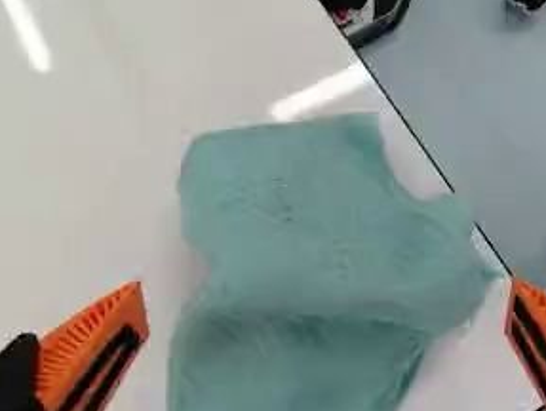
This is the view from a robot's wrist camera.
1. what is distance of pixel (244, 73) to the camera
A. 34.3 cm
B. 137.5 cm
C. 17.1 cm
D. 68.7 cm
A.
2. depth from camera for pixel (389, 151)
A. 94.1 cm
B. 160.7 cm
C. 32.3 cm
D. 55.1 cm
C.
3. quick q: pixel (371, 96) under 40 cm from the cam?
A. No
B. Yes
B.
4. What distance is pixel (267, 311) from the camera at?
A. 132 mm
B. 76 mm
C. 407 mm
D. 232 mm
D.
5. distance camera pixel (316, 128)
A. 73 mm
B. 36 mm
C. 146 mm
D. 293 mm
D.
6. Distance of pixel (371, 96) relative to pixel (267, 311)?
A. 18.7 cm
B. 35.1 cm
A.
